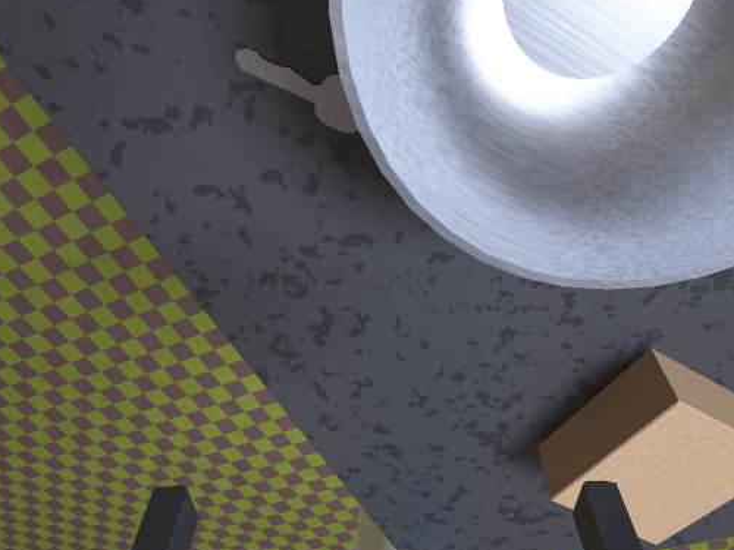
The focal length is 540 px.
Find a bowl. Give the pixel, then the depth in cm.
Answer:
(604, 96), 18.9 cm

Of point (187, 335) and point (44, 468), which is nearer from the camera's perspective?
point (187, 335)

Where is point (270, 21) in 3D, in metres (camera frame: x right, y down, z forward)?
(-0.033, -0.088, 0.191)

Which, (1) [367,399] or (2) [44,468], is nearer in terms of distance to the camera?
(1) [367,399]

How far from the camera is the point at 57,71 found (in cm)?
20.7

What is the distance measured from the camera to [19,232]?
4.160ft

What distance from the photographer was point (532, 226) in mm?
177

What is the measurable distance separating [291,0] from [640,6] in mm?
115

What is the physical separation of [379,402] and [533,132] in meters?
0.163

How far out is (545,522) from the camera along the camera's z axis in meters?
0.336

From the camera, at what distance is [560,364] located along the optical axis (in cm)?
26.4

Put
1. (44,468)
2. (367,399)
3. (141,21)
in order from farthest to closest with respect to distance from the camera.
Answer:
(44,468), (367,399), (141,21)

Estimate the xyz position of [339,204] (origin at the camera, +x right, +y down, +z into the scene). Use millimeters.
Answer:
(-11, -29, 227)

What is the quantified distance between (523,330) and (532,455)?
92 millimetres

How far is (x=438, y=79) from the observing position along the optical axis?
177 millimetres

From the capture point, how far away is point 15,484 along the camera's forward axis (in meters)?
1.827

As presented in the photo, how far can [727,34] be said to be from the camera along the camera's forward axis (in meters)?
0.173

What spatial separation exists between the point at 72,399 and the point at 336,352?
1572mm

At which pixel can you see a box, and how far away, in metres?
(664, 446), 0.239 metres

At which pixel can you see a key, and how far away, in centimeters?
(300, 85), 20.0 centimeters
